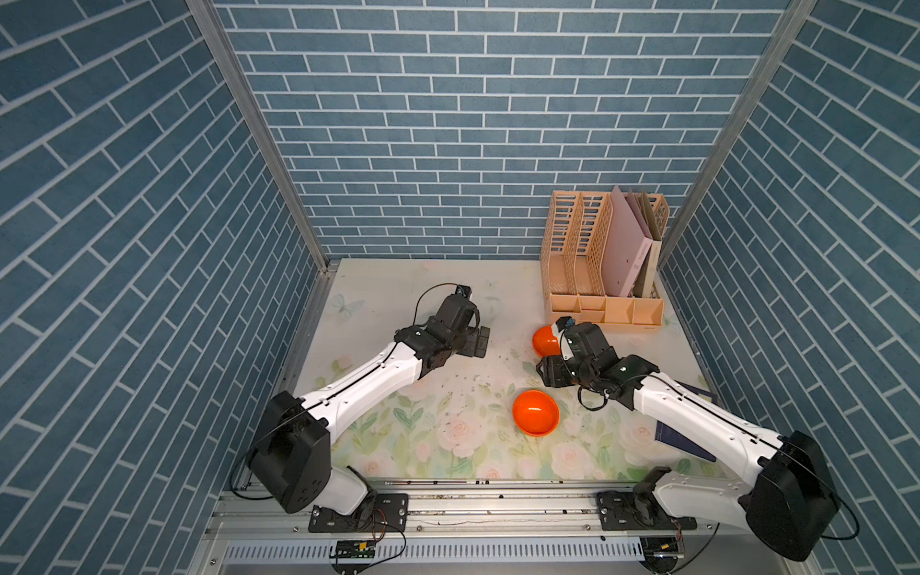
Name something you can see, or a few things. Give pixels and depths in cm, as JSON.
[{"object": "pink folder", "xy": [630, 244], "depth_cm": 89.5}, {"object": "brown folder", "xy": [645, 287], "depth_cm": 98.8}, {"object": "peach desk file organizer", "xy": [661, 208], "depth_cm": 104.5}]
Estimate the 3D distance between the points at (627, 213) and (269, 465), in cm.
93.8
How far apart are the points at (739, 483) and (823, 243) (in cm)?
49.3
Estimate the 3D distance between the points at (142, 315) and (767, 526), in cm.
95.4
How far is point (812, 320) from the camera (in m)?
0.701
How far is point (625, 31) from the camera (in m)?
0.753
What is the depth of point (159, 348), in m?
0.621
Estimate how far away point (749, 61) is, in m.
0.801
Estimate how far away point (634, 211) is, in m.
0.938
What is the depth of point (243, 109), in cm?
84.2
